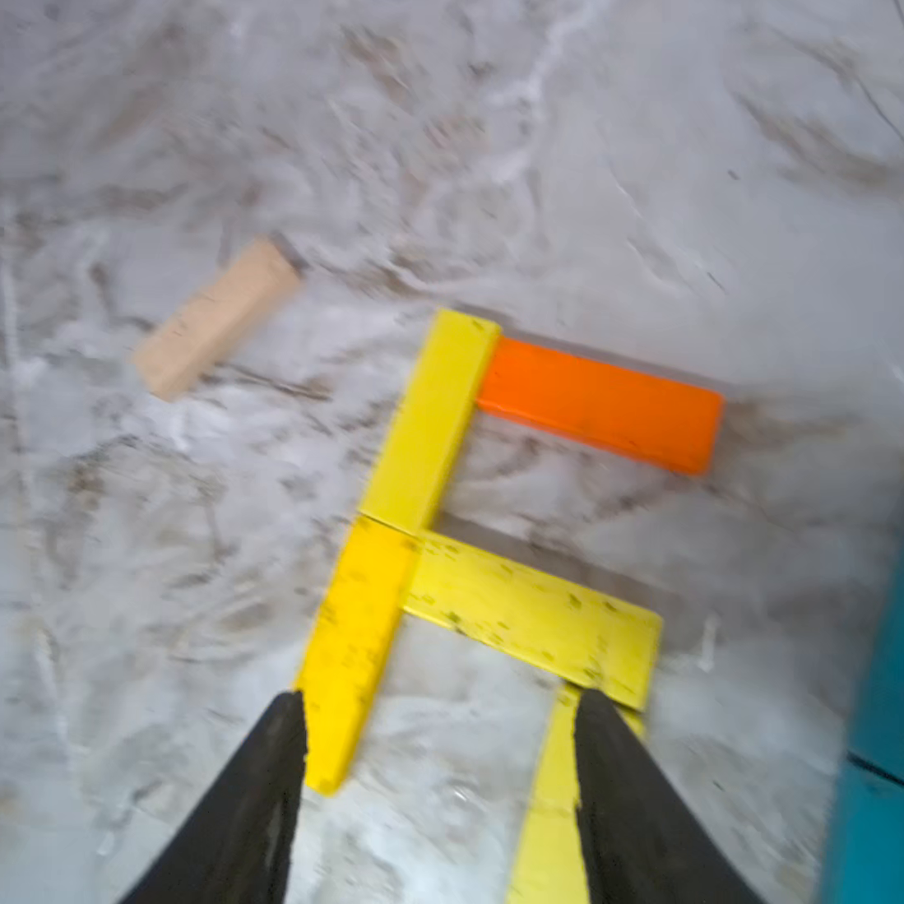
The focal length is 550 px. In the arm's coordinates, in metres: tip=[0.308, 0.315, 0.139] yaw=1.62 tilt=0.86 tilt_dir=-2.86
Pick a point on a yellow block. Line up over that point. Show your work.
Yellow block: pixel (547, 621)
Going straight down, the gripper lands at: (530, 675)
Gap right in the picture ≈ 0.009 m
Gap up in the picture ≈ 0.018 m
Picture right, in the arm's axes = (cos(yaw), sin(yaw)) = (cos(1.62), sin(1.62)) = (-0.049, 0.999)
Picture up, in the arm's axes = (-sin(yaw), cos(yaw)) = (-0.999, -0.049)
Move = gap right * picture right + gap up * picture up = 0.009 * (-0.049, 0.999) + 0.018 * (-0.999, -0.049) = (-0.018, 0.008) m
Goal = tip + move = (0.308, 0.315) + (-0.018, 0.008) = (0.290, 0.323) m
Length of the move = sqrt((-0.018)^2 + 0.008^2) = 0.01970 m
Lined up before moving (within 0.02 m)? 0.01970 < 0.02, so yes
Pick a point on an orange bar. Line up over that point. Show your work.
Orange bar: pixel (651, 419)
Going straight down, the gripper lands at: (530, 675)
Gap right in the picture ≈ 0.052 m
Gap up in the picture ≈ 0.085 m
Picture right, in the arm's axes = (cos(yaw), sin(yaw)) = (cos(1.62), sin(1.62)) = (-0.049, 0.999)
Picture up, in the arm's axes = (-sin(yaw), cos(yaw)) = (-0.999, -0.049)
Move = gap right * picture right + gap up * picture up = 0.052 * (-0.049, 0.999) + 0.085 * (-0.999, -0.049) = (-0.087, 0.048) m
Goal = tip + move = (0.308, 0.315) + (-0.087, 0.048) = (0.221, 0.363) m
Length of the move = sqrt((-0.087)^2 + 0.048^2) = 0.099 m
Lined up before moving (within 0.02 m)? 0.099 >= 0.02, so no
